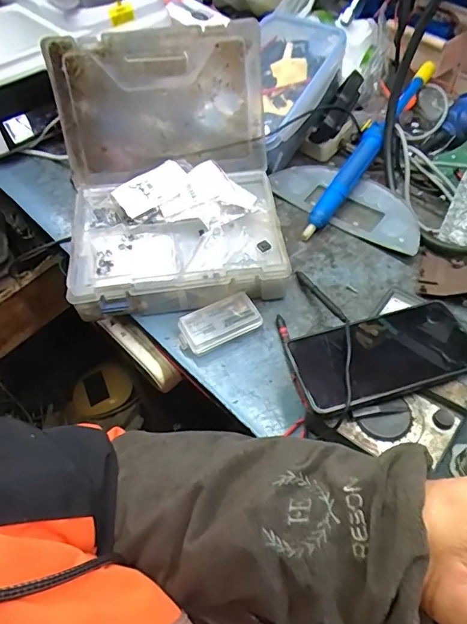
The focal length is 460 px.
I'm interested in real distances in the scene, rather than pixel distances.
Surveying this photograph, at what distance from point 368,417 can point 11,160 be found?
22.52 inches

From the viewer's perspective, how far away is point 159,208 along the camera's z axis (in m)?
0.500

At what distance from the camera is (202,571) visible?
26.9 centimetres

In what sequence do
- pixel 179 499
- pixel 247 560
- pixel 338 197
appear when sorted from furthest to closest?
1. pixel 338 197
2. pixel 179 499
3. pixel 247 560

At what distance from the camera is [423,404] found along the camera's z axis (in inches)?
15.34

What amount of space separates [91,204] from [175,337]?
0.187 m

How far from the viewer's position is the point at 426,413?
38.5cm

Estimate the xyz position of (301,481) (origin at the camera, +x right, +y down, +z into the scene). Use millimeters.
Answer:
(40, 99, 268)

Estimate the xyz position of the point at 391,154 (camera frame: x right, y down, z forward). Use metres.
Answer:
(0.207, -0.207, 0.598)

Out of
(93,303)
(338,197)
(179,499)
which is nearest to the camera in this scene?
(179,499)

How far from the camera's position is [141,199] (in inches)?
20.29

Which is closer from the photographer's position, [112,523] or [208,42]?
[112,523]

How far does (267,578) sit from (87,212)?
418 millimetres

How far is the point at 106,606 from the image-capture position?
21.8cm

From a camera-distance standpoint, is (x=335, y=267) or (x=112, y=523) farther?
(x=335, y=267)

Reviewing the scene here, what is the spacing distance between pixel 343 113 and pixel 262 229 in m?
0.230

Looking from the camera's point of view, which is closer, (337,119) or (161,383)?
(161,383)

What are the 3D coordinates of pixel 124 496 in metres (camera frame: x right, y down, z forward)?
(-0.072, 0.122, 0.301)

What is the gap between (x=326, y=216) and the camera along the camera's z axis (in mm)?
572

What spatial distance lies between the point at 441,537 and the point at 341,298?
0.311 m

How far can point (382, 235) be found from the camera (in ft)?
1.839

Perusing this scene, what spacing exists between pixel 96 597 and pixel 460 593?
17.5 cm

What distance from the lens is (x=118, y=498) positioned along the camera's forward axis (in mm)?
300
